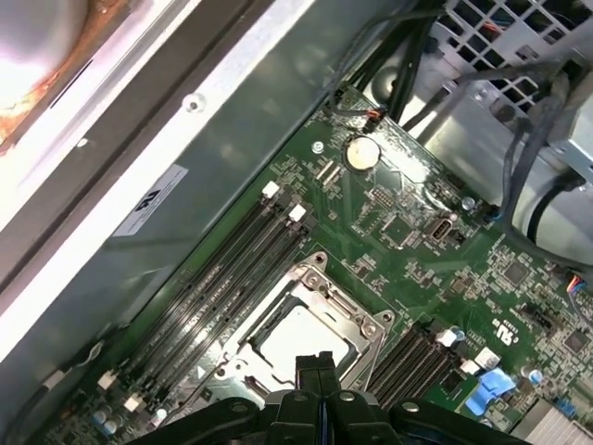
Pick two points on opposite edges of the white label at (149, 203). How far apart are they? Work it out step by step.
Real span ≈ 2.9 cm
Opposite edges: (122, 235), (181, 166)
Span in the image = sqrt((181 - 122)^2 + (235 - 166)^2) = 91 px
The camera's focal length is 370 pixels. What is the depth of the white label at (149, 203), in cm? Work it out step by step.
Distance from the camera = focal length * real span / span in the image = 370 * 2.9 / 91 = 11.8 cm
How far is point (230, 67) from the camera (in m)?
0.080
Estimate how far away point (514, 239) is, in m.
0.219
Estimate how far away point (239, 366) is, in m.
0.224
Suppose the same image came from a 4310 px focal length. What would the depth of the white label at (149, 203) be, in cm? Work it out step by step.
Distance from the camera = focal length * real span / span in the image = 4310 * 2.9 / 91 = 137.4 cm
